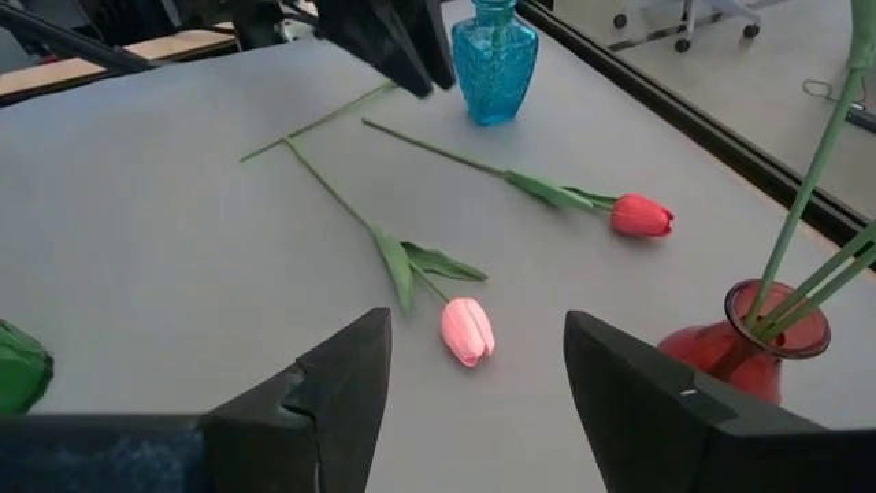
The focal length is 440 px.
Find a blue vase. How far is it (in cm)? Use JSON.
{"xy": [494, 41], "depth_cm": 40.6}
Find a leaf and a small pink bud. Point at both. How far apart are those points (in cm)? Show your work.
Leaf: at (427, 259), depth ≈ 35.7 cm
Small pink bud: at (467, 329), depth ≈ 29.5 cm
Gap across the image ≈ 5.3 cm
Depth gap = 35.7 − 29.5 = 6.2 cm
Distance = √(gap across the image² + depth gap²) = √(5.3² + 6.2²) = 8.2 cm
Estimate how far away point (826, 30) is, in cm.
219.6
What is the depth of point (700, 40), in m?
2.226
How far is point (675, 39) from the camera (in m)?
2.250
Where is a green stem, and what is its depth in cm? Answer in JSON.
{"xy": [853, 77], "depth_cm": 17.8}
